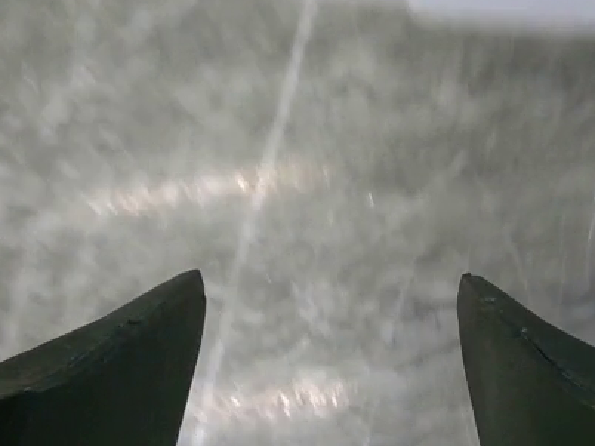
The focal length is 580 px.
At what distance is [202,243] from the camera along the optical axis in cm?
27.3

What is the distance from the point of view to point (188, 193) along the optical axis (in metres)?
0.275

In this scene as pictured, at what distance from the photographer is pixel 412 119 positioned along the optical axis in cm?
25.0

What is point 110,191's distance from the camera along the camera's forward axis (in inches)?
11.18

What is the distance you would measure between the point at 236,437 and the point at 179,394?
0.478ft

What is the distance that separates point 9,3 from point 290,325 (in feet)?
0.689

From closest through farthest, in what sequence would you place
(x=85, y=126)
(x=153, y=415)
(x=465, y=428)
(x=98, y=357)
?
(x=98, y=357) < (x=153, y=415) < (x=465, y=428) < (x=85, y=126)

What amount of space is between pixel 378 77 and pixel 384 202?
5.5 cm

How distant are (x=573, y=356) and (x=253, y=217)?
192 millimetres

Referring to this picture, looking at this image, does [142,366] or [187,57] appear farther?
[187,57]

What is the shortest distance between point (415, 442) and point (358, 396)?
0.031m

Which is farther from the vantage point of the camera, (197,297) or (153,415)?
(197,297)

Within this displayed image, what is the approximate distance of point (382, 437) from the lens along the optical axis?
0.253m

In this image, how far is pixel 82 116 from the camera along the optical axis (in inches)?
11.33

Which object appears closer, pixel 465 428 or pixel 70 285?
pixel 465 428

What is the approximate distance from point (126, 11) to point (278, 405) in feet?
0.648

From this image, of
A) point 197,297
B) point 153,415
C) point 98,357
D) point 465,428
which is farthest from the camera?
point 465,428

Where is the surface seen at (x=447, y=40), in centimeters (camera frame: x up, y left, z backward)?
(7.9, -6.5, -24.6)

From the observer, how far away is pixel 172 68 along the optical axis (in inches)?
10.89

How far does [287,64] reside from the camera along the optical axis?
0.864 feet

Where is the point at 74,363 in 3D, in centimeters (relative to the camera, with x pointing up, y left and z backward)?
(-2.1, 3.4, -9.1)

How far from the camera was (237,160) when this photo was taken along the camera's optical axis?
0.882 ft

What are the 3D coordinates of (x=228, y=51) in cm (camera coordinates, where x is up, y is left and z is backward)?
(7.9, 3.1, -27.0)
